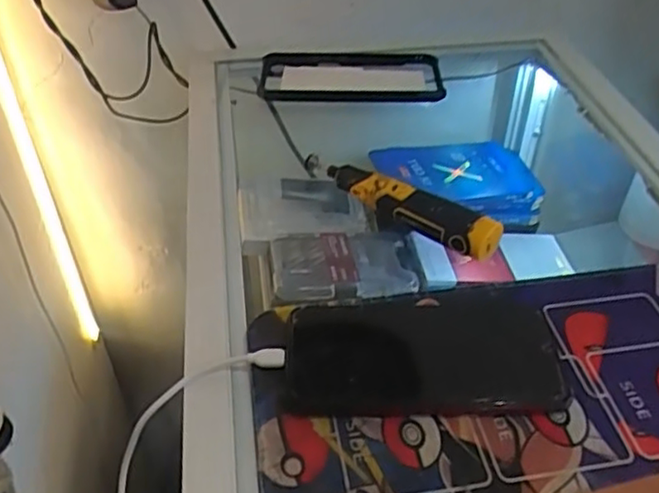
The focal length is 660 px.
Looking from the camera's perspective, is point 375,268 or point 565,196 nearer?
point 375,268

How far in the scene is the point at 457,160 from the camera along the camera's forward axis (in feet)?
2.47

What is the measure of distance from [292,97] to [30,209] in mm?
317

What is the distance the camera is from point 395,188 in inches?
18.65

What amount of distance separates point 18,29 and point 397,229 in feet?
1.36

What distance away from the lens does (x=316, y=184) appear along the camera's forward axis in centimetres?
76.2

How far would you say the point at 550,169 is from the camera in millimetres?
797

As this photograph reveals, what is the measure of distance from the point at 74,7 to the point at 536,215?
1.740 feet

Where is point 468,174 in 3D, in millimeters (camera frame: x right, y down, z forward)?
(155, -80, 736)

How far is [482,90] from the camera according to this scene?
2.504ft

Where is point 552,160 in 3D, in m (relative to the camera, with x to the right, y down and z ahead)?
(0.266, -0.103, 0.791)

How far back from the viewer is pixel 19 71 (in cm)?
63.3

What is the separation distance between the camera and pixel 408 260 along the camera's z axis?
0.71 meters

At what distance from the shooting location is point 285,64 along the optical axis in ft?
2.14

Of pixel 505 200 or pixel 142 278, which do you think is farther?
pixel 142 278

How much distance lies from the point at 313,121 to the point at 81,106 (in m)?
0.23

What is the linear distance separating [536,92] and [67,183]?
1.799 feet

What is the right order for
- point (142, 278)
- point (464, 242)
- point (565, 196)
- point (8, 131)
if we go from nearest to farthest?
1. point (464, 242)
2. point (8, 131)
3. point (565, 196)
4. point (142, 278)

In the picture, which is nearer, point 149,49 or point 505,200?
point 149,49

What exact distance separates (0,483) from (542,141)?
0.67 m

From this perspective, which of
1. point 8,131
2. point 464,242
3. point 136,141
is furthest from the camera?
point 136,141

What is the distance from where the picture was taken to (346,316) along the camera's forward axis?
0.40 metres

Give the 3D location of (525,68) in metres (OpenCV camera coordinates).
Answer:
(0.215, -0.196, 0.727)
